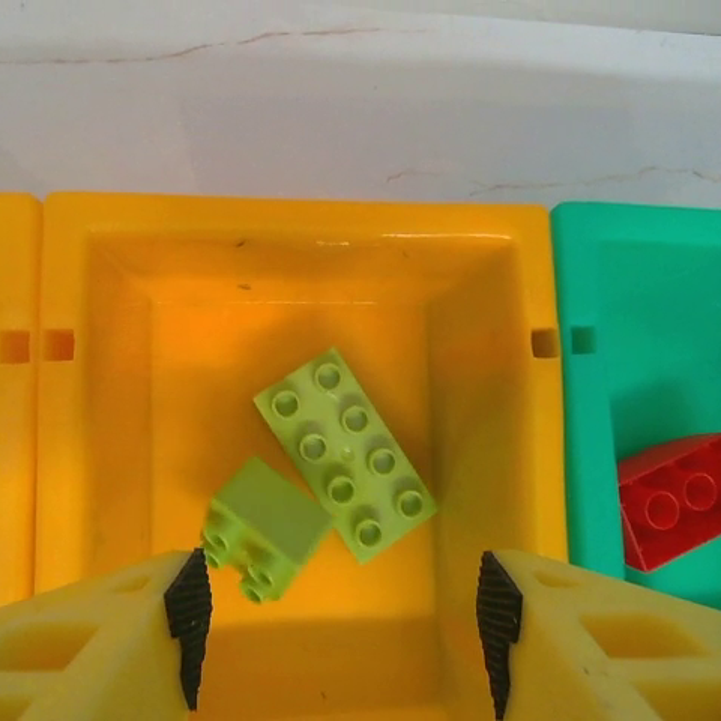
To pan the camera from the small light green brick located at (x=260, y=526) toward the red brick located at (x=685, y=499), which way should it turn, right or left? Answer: right
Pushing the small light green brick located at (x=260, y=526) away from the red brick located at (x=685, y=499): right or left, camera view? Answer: left
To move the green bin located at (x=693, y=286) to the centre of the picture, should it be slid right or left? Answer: left
